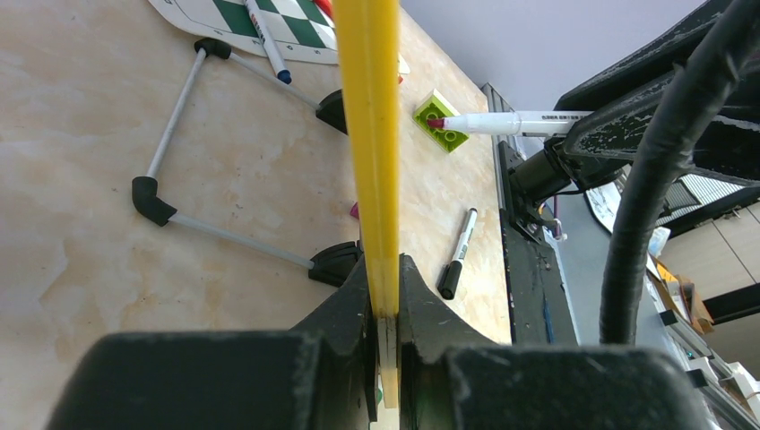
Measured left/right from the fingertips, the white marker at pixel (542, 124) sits 0.061 m right.
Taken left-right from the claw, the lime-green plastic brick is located 0.055 m right.
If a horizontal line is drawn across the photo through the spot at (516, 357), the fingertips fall above it.
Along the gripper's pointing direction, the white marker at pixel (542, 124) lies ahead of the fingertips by 0.043 m.
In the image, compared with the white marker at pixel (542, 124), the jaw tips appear lower.
